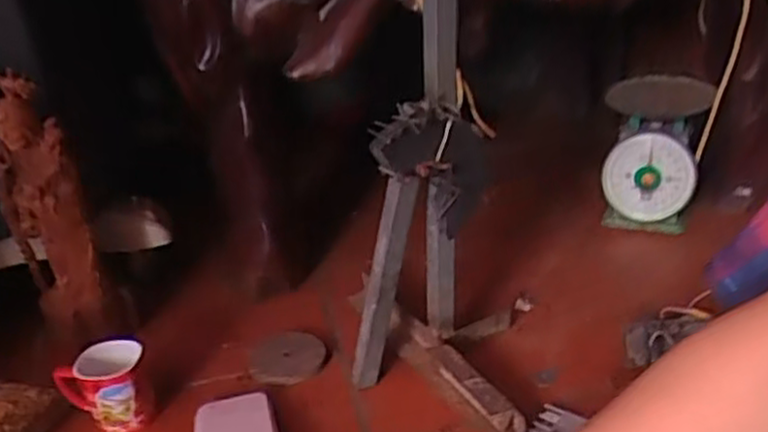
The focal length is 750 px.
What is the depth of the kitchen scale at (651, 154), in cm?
112.5
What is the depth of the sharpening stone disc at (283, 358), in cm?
96.7
